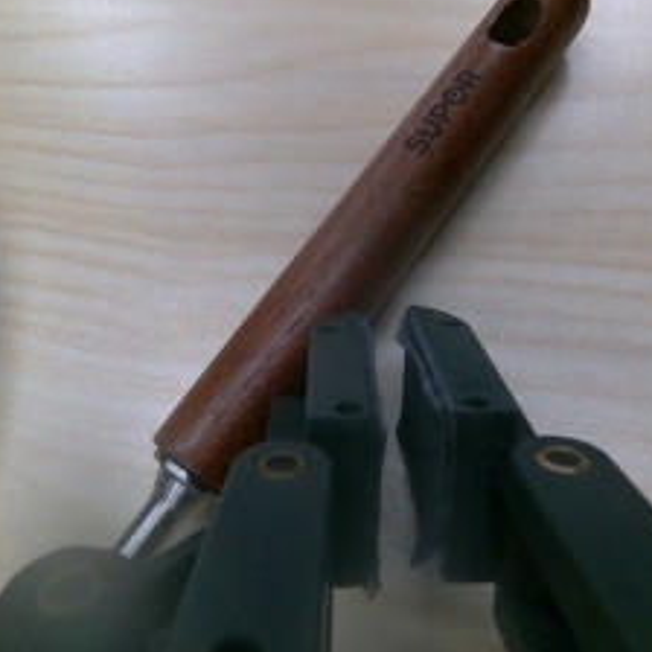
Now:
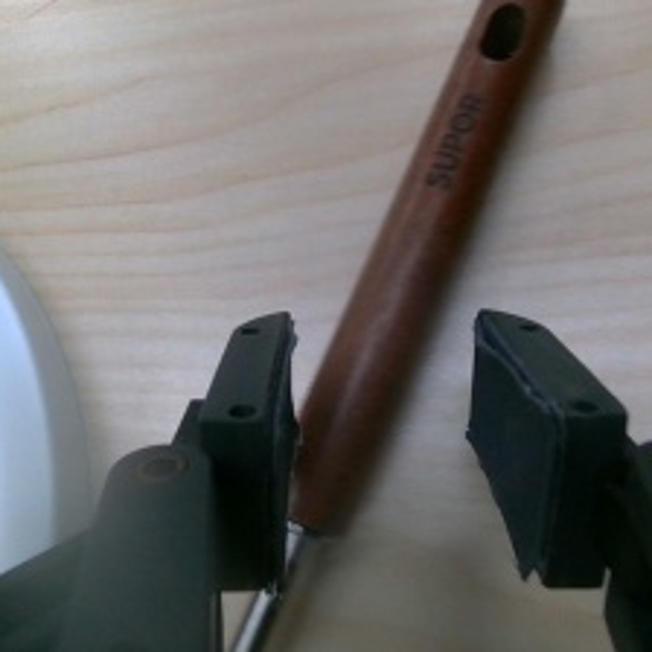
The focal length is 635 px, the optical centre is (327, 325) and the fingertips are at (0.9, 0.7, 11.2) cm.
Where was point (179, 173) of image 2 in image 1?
[160, 113]
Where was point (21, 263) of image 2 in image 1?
out of view
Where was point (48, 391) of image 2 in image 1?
out of view
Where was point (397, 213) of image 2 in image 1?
[369, 173]
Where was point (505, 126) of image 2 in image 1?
[500, 111]
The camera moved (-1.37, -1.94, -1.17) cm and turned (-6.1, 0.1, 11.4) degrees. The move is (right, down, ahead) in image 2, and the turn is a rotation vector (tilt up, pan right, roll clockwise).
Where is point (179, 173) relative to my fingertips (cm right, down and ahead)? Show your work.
Same point in image 1: (160, 113)
Lens distortion: small
Corrected for the turn = (160, 113) rotated by (6.1, -0.1, -11.4) degrees = (105, 75)
Shift in y = 75 - 173 = -98 px
Pixels from centre = 75 - 325 = -250 px
Depth = (focal length × move down - pixels from centre × move ahead) / shift = (635 × (-1.94) - (-250) × (-1.17)) / (-98) = (-1231.9 - 292.5) / (-98) = -1524.4 / (-98) = 15.6 cm
Right of the camera = (x - centre x) × depth / focal length = (179 - 327) × 15.6 / 635 = -3.6 cm
Down from the camera = (y - centre y) × depth / focal length = (173 - 325) × 15.6 / 635 = -3.7 cm
Offset = (right, down, depth) - fingertips = (-3.6, -3.7, 15.6) - (0.9, 0.7, 11.2) = (-4.5, -4.4, 4.4) cm
Would closing now pinch that exact spot? no
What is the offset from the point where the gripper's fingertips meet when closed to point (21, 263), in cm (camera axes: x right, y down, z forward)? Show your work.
Same point in image 1: out of view, so can't triangulate
Depth ≈ 15.6 cm
Right of the camera = (x - centre x) × depth / focal length = (21 - 327) × 15.6 / 635 = -7.5 cm
Down from the camera = (y - centre y) × depth / focal length = (263 - 325) × 15.6 / 635 = -1.5 cm
Offset = (right, down, depth) - fingertips = (-7.5, -1.5, 15.6) - (0.9, 0.7, 11.2) = (-8.4, -2.2, 4.4) cm
Would closing now pinch that exact spot? no
